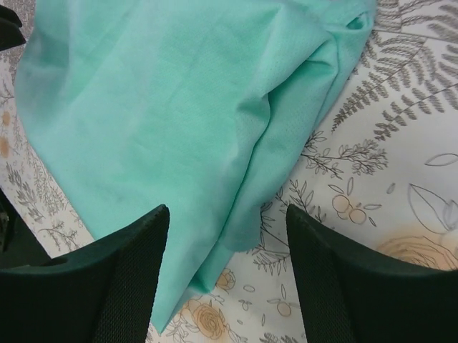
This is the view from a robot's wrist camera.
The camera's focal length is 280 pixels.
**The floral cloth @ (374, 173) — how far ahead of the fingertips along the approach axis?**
11 mm

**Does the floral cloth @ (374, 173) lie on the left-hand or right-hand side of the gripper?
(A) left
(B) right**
(B) right

